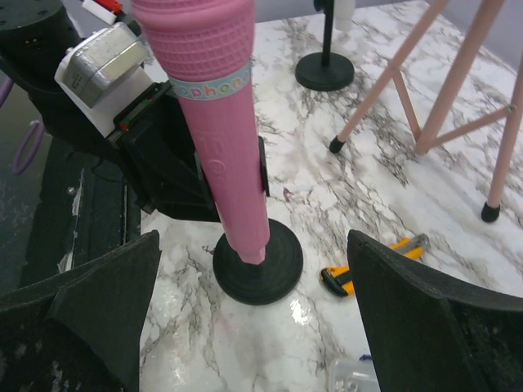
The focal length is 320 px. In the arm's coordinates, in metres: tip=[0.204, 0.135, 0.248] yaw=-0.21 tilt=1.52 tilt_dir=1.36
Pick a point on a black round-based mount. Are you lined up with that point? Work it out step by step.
Black round-based mount: at (274, 279)
Going straight down, the gripper lands at: (263, 353)
Error right in the image ≈ 0.012 m
Error up in the image ≈ 0.076 m
Image right, in the arm's axes = (cos(yaw), sin(yaw)) = (cos(-0.21), sin(-0.21)) = (0.978, -0.208)
Image up, in the arm's axes = (-sin(yaw), cos(yaw)) = (0.208, 0.978)
Move = error right · image right + error up · image up = 0.012 · (0.978, -0.208) + 0.076 · (0.208, 0.978) = (0.028, 0.072) m
Target = tip + move = (0.204, 0.135) + (0.028, 0.072) = (0.232, 0.207) m
Distance to move = √(0.028² + 0.072²) = 0.077 m
Lined up (within 0.02 m)? 0.077 ≥ 0.02, so no
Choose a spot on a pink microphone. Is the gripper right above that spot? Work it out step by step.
Pink microphone: at (221, 122)
Going straight down, the gripper lands at: (263, 353)
Error right in the image ≈ -0.012 m
Error up in the image ≈ 0.038 m
Image right, in the arm's axes = (cos(yaw), sin(yaw)) = (cos(-0.21), sin(-0.21)) = (0.978, -0.208)
Image up, in the arm's axes = (-sin(yaw), cos(yaw)) = (0.208, 0.978)
Move = error right · image right + error up · image up = -0.012 · (0.978, -0.208) + 0.038 · (0.208, 0.978) = (-0.004, 0.040) m
Target = tip + move = (0.204, 0.135) + (-0.004, 0.040) = (0.200, 0.175) m
Distance to move = √((-0.004)² + 0.040²) = 0.040 m
Lined up (within 0.02 m)? 0.040 ≥ 0.02, so no
